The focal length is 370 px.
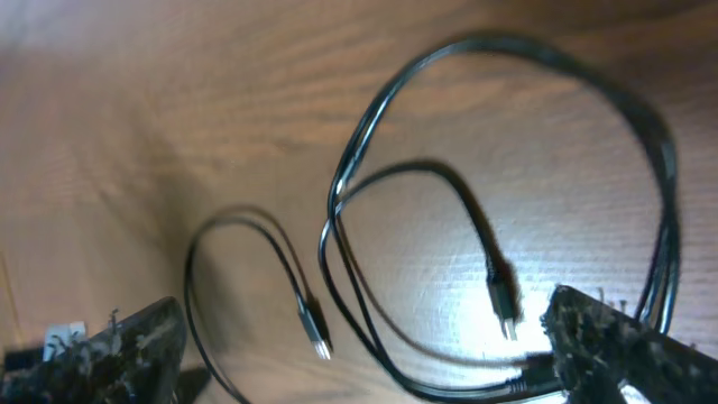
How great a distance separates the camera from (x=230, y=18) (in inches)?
10.89

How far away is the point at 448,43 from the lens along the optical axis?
0.195 m

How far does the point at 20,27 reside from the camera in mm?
481

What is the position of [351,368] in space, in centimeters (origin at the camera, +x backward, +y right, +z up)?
(-26.7, -0.3, -12.4)

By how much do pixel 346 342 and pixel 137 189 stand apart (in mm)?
282

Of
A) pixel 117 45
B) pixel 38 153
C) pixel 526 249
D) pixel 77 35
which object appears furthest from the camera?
pixel 38 153

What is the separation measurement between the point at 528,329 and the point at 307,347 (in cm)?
16.7

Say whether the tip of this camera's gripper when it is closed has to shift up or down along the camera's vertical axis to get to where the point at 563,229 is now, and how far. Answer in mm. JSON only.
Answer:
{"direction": "up", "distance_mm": 20}

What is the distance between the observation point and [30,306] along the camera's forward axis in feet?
2.099

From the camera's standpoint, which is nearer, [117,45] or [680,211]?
[680,211]

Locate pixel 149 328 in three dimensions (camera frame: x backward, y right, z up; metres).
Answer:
(-0.080, -0.046, -0.028)

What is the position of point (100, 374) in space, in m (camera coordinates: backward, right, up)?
(-0.066, -0.047, -0.032)

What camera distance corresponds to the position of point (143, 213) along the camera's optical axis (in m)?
0.389

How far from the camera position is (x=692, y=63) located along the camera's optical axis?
0.478 feet

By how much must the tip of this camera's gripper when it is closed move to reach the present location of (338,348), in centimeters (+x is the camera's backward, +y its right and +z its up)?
(-17.6, -1.3, -7.5)

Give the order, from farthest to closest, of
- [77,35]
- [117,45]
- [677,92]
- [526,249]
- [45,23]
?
[45,23] → [77,35] → [117,45] → [526,249] → [677,92]

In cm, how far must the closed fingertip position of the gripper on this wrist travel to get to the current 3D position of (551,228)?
13.4

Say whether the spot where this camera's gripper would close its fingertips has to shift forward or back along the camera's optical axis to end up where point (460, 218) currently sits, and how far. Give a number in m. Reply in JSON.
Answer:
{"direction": "forward", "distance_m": 0.111}

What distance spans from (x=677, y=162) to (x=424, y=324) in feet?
0.502

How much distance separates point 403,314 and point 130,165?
0.331 metres

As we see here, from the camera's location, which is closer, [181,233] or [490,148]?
[490,148]

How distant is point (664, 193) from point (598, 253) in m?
0.037

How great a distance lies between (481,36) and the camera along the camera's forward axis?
18.6 centimetres

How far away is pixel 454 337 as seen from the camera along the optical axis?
21.9 centimetres

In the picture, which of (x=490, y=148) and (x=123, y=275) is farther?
(x=123, y=275)

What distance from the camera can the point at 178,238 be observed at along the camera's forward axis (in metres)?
0.360

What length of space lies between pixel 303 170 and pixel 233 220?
0.299ft
